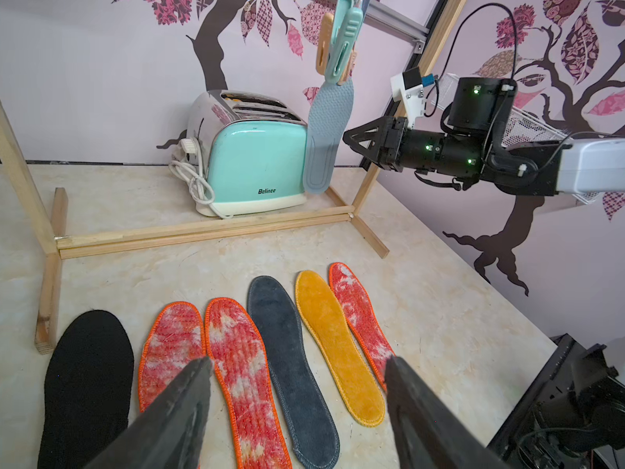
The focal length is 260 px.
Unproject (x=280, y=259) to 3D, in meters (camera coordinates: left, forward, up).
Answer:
(0.064, 0.516, -0.045)

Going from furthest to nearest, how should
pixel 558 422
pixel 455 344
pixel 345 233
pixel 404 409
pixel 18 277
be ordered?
1. pixel 345 233
2. pixel 455 344
3. pixel 558 422
4. pixel 18 277
5. pixel 404 409

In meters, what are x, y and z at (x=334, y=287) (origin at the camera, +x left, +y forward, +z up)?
(-0.040, 0.508, -0.093)

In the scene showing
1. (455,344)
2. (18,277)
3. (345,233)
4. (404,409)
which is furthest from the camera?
(345,233)

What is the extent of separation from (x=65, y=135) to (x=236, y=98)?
0.35 meters

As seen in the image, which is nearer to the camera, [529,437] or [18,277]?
[18,277]

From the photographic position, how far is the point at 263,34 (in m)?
0.58

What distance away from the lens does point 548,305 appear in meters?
0.73

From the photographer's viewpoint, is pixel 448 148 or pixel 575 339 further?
pixel 575 339

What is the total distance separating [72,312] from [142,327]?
0.09m

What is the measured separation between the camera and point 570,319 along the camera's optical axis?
2.296ft

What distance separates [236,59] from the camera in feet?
1.88

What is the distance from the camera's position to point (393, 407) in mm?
95

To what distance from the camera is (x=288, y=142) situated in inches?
20.19

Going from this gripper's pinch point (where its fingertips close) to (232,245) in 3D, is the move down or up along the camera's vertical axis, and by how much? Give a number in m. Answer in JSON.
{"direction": "up", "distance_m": 0.028}

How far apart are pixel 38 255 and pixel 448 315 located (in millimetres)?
724

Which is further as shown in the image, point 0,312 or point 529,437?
point 529,437

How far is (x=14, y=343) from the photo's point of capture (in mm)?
271

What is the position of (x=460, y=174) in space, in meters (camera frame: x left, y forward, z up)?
(-0.208, 0.385, 0.080)

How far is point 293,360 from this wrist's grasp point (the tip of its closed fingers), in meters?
0.30

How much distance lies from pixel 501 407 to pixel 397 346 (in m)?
0.18

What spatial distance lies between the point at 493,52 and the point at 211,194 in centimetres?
81.0

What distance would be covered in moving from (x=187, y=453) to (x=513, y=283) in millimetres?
918

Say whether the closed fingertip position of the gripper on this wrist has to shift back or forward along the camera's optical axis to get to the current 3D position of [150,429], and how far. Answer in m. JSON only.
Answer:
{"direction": "back", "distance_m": 0.030}

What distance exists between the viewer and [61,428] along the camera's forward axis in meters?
0.24

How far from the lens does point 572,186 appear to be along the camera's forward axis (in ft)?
1.07

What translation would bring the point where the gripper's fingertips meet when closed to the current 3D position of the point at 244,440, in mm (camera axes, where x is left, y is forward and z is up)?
(69, 196, -166)
